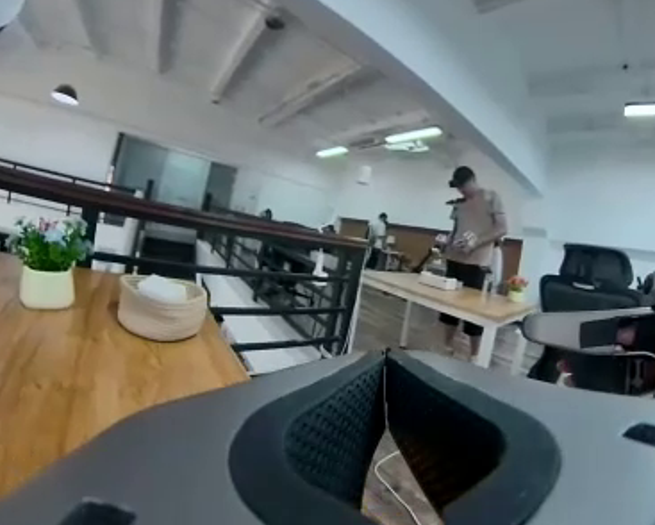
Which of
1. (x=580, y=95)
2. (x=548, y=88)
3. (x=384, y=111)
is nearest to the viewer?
(x=580, y=95)

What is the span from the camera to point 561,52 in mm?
1794

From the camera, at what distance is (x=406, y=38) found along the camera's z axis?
1383 mm

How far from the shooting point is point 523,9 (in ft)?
4.947

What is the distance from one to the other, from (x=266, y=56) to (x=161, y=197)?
3676 mm

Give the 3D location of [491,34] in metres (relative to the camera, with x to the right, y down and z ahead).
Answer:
(1.629, -2.341, 1.869)

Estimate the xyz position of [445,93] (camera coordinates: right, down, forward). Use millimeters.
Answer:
(866, -1276, 1675)

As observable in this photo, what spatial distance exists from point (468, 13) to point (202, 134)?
5766 millimetres

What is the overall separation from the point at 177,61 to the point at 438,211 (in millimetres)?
6306

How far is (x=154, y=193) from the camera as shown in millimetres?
5425

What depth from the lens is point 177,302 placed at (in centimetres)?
53.1

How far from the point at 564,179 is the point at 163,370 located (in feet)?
16.243

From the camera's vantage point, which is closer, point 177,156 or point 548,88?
point 548,88

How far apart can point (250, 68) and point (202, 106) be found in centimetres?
176.8

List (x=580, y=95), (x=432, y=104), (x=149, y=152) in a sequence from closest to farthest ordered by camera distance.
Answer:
(x=432, y=104)
(x=580, y=95)
(x=149, y=152)

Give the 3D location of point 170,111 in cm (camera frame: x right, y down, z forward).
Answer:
(-355.7, -311.9, 511.4)

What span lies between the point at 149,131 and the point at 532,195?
7470mm

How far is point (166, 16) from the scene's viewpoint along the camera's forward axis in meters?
3.104

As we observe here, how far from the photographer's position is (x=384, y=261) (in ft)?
18.214

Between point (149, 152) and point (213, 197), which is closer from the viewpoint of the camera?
point (149, 152)

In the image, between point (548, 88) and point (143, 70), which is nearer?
point (548, 88)

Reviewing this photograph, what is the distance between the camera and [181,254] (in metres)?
5.965

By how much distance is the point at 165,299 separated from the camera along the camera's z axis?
531 millimetres
